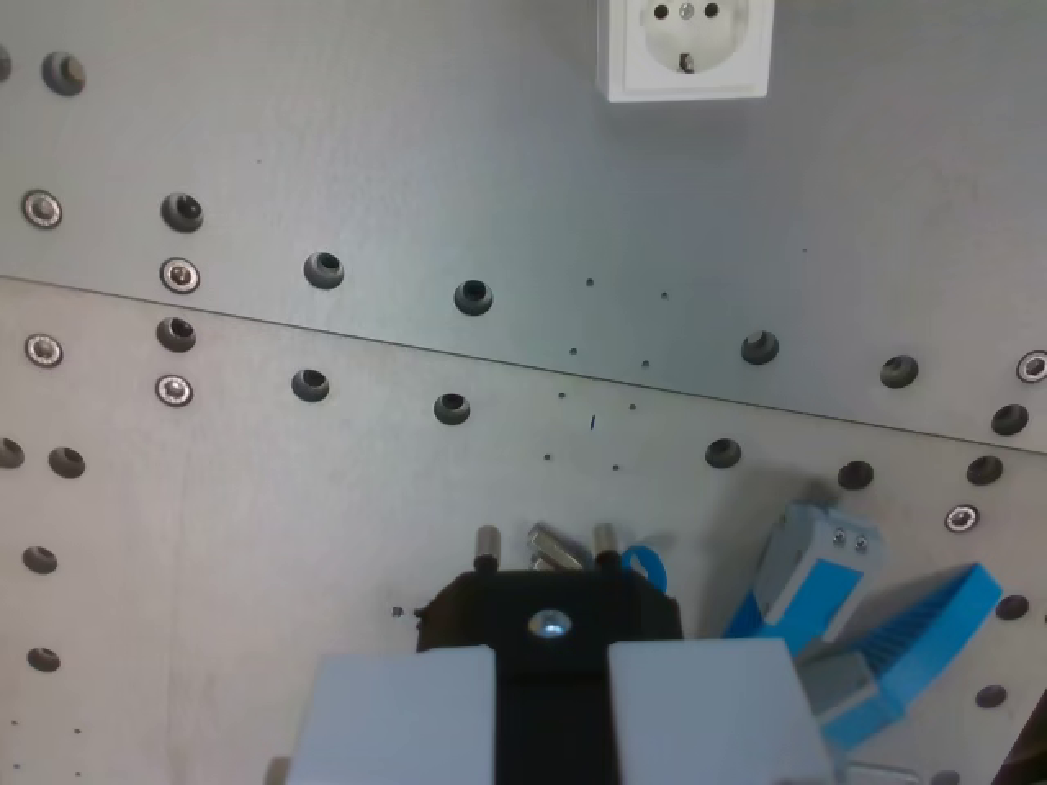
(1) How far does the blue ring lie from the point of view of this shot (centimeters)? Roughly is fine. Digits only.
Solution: 52
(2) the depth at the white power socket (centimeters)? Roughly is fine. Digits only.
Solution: 37
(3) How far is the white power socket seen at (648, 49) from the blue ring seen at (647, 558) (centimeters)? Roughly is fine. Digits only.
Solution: 26
